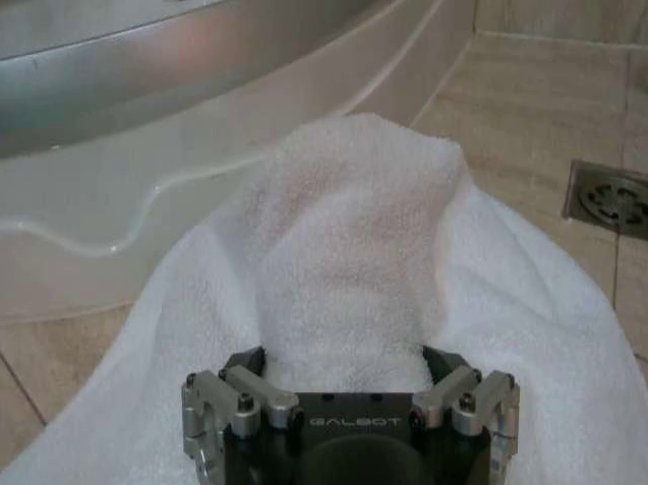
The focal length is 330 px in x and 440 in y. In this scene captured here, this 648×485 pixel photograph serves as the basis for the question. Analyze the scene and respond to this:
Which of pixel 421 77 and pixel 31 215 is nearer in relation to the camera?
pixel 31 215

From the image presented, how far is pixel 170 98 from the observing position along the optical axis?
32.7 cm

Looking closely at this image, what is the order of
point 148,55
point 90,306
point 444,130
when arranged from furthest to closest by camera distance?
point 444,130 > point 90,306 > point 148,55

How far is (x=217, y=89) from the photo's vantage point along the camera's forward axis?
34.2 centimetres

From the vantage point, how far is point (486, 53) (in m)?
0.635

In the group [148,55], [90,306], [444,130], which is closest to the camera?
[148,55]

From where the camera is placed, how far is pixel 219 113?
0.344m

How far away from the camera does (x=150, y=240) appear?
1.167ft

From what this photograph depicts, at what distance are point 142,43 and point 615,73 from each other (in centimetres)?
69.0

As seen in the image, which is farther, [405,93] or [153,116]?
[405,93]

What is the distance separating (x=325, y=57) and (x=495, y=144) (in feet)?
0.855

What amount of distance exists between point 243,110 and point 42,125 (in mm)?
178

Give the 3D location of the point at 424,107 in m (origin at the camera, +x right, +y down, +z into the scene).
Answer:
(0.165, -0.165, 0.539)

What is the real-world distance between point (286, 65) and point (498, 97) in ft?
1.219

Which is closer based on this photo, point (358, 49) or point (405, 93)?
point (358, 49)

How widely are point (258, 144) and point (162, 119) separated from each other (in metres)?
0.096

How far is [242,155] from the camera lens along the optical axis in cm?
36.1

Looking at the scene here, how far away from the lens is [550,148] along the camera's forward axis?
0.450 metres

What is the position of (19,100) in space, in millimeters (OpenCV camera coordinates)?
(-261, -91, 290)

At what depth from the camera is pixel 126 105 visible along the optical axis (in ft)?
1.040

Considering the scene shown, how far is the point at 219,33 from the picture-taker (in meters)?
0.321

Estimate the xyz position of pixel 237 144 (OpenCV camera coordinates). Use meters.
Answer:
(-0.092, -0.078, 0.357)

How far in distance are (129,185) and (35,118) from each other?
82 mm
